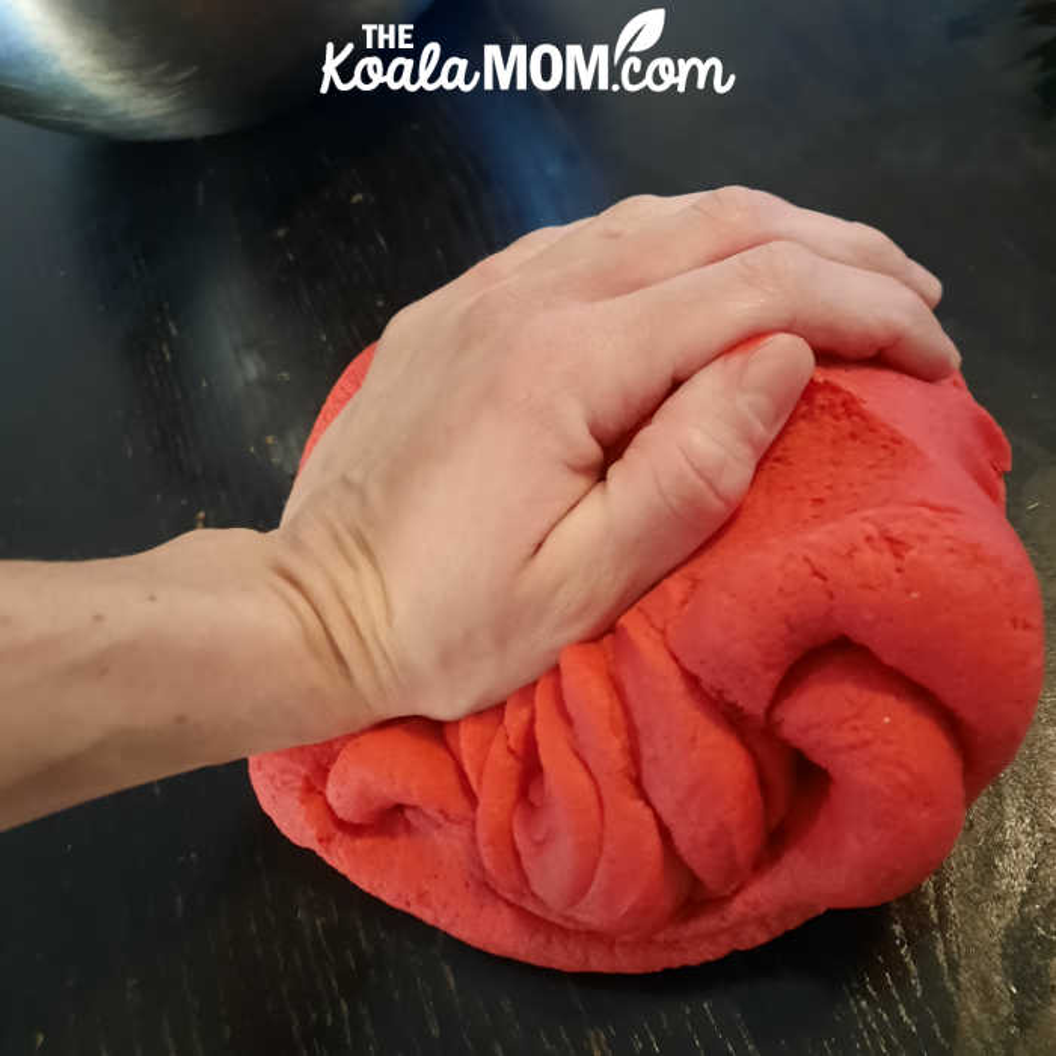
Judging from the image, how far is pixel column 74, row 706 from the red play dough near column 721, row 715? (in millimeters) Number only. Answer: 156
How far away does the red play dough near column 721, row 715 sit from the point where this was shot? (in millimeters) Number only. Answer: 366
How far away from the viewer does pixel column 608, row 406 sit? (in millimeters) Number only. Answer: 381
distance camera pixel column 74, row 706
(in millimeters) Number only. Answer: 358
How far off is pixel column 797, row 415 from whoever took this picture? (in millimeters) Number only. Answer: 382
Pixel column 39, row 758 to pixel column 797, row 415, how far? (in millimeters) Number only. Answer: 204
